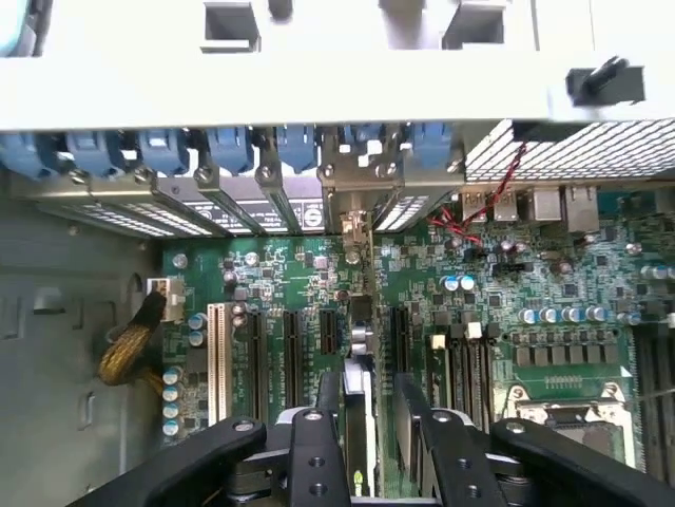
Input: Is point column 88, row 201 less than 30 cm out from the lens?
Output: Yes
Input: Nearer to camera: point column 115, row 147, or point column 534, row 148?
Output: Point column 115, row 147
Input: checking depth order, point column 94, row 194 or point column 213, row 233 nearer the camera?
Output: Point column 94, row 194
